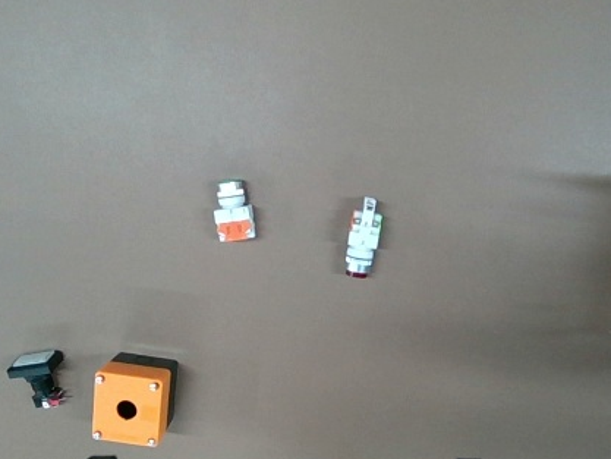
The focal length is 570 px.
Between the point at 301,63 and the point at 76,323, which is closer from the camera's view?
the point at 301,63

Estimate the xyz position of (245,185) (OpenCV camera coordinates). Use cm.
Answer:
(-6.4, -4.6, 61.8)

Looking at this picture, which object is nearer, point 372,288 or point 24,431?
point 372,288

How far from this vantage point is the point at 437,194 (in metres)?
0.61

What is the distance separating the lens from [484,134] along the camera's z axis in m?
0.60

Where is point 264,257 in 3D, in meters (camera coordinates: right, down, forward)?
(-0.045, 0.031, 0.627)

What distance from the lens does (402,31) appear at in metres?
0.59

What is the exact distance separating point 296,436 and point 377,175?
315mm

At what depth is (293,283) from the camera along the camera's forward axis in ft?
2.06

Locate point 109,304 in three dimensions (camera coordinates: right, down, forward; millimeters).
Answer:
(-221, 85, 643)

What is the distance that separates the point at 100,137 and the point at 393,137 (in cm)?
31.1

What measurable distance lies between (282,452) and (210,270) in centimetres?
23.2

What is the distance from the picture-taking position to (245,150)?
2.014ft

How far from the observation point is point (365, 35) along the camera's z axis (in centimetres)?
59.4

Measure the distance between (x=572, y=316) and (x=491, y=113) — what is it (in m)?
0.24

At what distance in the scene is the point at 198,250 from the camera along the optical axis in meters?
0.63

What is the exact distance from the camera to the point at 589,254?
60.8 centimetres

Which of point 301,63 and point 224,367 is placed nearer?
point 301,63

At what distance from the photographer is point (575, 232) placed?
1.989 ft

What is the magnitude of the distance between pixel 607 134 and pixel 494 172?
4.83 inches

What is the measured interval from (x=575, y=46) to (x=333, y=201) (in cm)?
29.3
